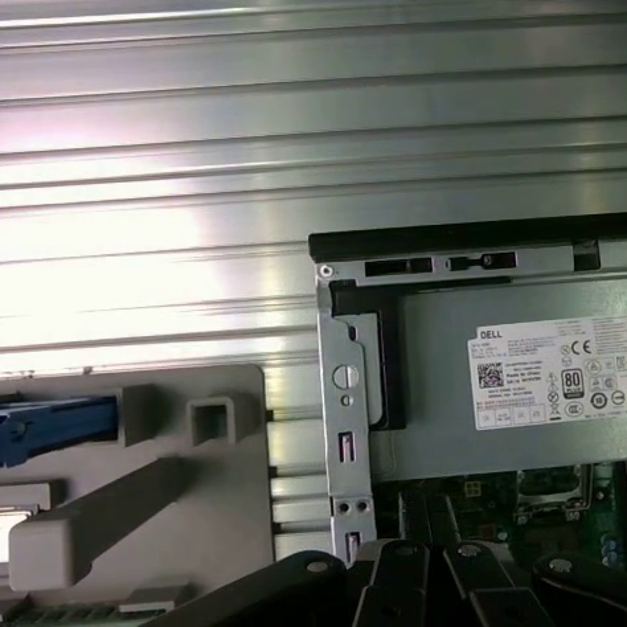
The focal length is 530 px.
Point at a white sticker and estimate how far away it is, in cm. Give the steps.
Pixel: (545, 372)
Edges: (558, 320), (567, 420)
Size in pixels = sqrt((567 - 558)^2 + (420 - 320)^2) = 100 px
Real size ≈ 4.2 cm
Distance = focal length * real size / size in pixels = 530 * 4.2 / 100 = 22.3 cm
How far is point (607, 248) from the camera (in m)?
0.21
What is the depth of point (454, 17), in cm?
38.6
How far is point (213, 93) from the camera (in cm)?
38.1
